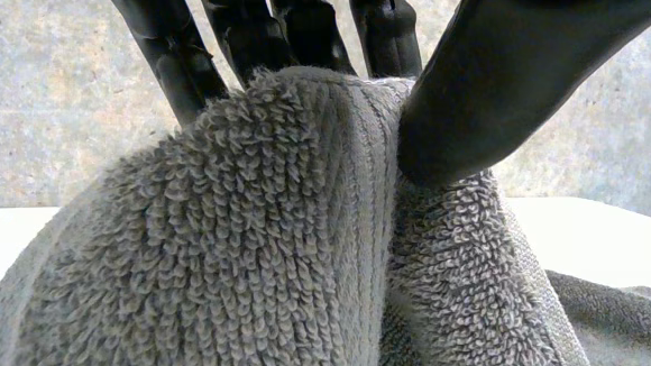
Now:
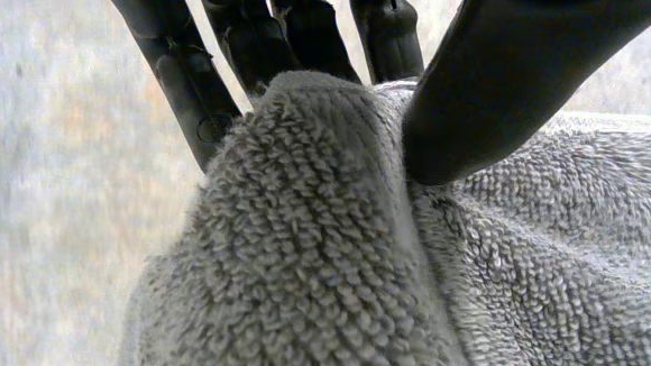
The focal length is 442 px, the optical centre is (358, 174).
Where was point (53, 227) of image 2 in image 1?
out of view
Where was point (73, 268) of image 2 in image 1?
out of view
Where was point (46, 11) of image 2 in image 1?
out of view
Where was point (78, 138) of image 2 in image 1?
out of view
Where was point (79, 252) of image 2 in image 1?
out of view
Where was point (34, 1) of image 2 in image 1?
out of view
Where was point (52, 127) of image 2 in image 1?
out of view
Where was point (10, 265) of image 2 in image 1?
out of view
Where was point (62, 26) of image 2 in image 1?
out of view
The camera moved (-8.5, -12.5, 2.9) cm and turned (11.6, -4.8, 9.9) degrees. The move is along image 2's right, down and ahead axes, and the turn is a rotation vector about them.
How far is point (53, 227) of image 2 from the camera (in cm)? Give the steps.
In image 1: out of view, so can't triangulate
Depth ≈ 49.9 cm
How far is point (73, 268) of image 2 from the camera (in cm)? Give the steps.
In image 1: out of view, so can't triangulate
Depth ≈ 50.4 cm
